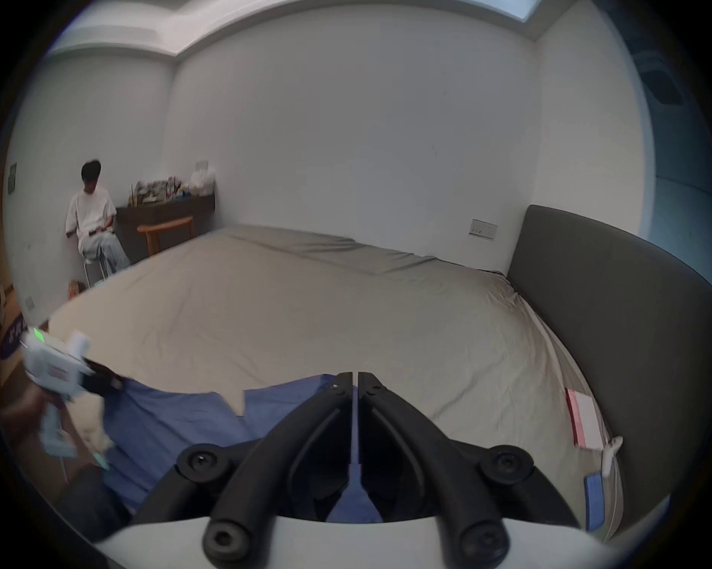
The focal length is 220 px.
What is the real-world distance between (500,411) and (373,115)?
1466 millimetres

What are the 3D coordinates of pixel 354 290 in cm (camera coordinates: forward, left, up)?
(78.7, 0.6, -2.2)

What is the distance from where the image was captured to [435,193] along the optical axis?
1.142 m

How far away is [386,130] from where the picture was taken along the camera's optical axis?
41.11 inches

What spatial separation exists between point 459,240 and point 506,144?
2.309ft

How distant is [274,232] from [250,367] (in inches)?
43.46

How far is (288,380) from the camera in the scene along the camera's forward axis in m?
0.401

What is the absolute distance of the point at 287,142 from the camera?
3.873ft

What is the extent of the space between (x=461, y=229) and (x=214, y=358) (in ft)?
4.414

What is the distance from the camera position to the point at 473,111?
0.872m

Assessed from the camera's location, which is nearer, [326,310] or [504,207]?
[326,310]

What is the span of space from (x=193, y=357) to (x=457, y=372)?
2.095 ft

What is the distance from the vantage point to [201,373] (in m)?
0.361

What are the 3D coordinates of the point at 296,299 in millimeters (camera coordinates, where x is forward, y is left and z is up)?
(684, 193, -50)

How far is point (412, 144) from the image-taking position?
1.053 metres

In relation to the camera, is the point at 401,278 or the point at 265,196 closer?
the point at 401,278

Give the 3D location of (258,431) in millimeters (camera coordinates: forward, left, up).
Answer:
(285, 165, -249)

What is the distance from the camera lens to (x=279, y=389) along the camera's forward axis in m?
0.376

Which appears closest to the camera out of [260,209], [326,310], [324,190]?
[326,310]

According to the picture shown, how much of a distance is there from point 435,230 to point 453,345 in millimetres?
857

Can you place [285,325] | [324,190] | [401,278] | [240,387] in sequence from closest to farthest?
[240,387] < [285,325] < [401,278] < [324,190]

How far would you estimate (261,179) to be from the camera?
1.326 metres
